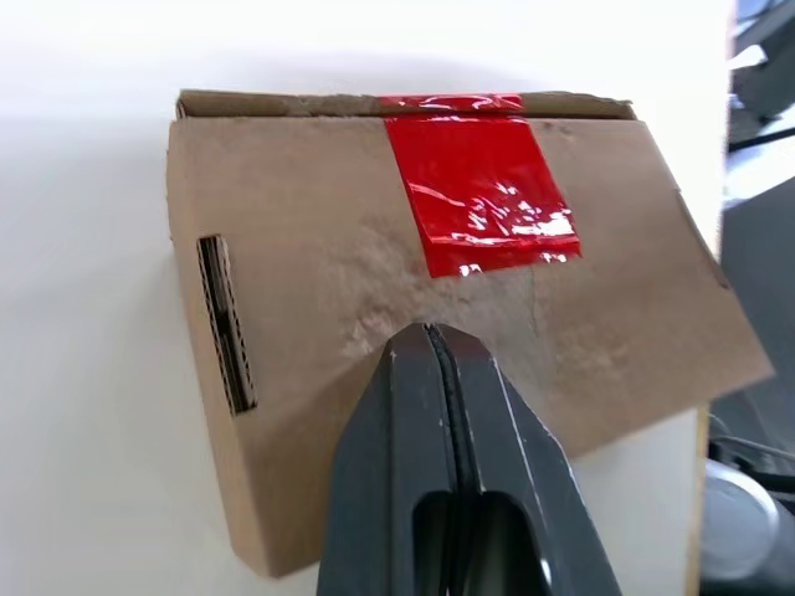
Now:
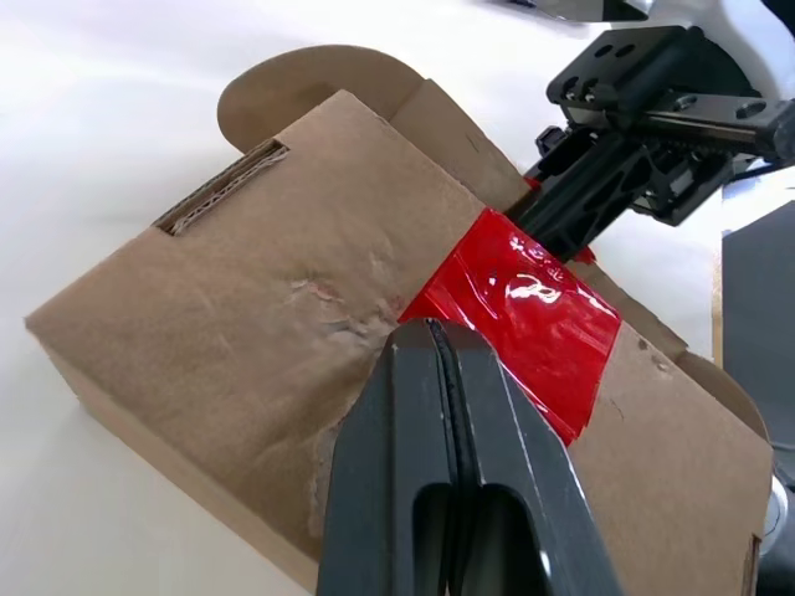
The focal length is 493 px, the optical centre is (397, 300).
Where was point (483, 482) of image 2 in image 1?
on the gripper
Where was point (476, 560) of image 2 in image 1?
on the gripper
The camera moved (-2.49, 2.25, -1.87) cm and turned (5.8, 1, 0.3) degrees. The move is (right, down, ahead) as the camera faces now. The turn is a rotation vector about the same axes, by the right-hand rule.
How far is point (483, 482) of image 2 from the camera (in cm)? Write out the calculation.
In image 1: it moves with the camera, so can't triangulate
Depth by eye ≈ 5.7 cm
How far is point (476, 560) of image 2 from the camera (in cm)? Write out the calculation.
In image 1: it moves with the camera, so can't triangulate
Depth by eye ≈ 6.2 cm
